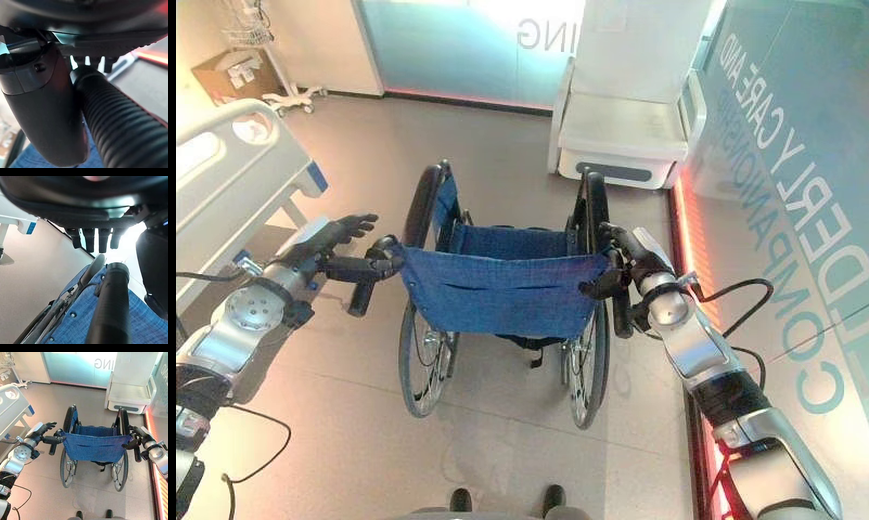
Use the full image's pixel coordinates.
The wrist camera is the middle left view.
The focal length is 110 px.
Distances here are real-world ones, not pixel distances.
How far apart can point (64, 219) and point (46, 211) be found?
0.041 ft

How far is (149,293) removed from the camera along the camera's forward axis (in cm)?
7.2

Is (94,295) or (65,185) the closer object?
(65,185)

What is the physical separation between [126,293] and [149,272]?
0.070 feet

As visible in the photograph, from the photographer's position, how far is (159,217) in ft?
0.162

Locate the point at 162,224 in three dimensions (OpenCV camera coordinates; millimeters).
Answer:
(38, -17, 48)

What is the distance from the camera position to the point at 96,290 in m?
0.168

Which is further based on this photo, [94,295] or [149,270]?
[94,295]

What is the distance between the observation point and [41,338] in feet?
0.913

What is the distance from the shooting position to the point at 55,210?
62mm

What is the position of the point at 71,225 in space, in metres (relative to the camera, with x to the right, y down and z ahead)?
(-0.009, -0.026, 0.084)

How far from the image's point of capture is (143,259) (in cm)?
6.0

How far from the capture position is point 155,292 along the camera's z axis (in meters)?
0.065

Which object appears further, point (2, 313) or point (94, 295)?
point (2, 313)

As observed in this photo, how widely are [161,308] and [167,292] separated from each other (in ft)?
0.061

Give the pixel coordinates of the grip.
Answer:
[111,308]

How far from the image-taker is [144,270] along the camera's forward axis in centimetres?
6.3

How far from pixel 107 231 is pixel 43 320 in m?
0.351
